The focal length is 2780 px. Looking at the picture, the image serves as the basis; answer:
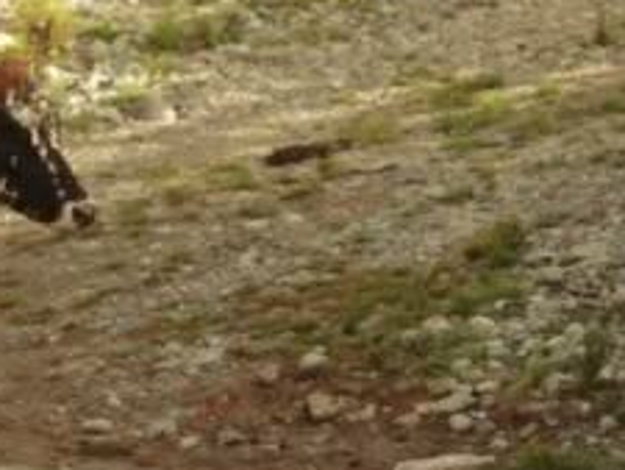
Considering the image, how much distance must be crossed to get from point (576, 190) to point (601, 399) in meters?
2.58

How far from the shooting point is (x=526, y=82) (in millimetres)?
14934

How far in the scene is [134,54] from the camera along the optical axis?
1606cm

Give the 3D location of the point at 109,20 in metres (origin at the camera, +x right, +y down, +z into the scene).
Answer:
(-1.21, -1.27, 16.59)

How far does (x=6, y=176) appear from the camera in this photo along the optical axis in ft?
33.9

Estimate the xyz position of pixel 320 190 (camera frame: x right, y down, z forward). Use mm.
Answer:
(40, -211, 13180)

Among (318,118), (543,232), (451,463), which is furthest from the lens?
(318,118)

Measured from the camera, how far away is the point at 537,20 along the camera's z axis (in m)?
16.3

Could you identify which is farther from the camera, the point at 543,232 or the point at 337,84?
the point at 337,84

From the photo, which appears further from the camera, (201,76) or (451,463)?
(201,76)

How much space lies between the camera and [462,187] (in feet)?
41.7

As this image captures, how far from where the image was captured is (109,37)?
16.3 metres

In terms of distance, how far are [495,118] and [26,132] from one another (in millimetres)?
4298

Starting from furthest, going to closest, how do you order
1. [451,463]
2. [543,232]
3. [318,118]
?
[318,118], [543,232], [451,463]

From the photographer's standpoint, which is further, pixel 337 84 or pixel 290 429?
pixel 337 84

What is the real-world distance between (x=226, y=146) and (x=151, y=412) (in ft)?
13.8

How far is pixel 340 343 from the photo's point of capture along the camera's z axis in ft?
35.1

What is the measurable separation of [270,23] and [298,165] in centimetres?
299

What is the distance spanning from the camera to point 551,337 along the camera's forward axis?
10.3 meters

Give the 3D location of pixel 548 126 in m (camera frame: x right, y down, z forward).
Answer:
(1.16, -0.53, 13.69)

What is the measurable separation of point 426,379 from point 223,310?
146cm

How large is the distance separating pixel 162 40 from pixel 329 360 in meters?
5.96

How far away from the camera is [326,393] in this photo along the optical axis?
10260 mm
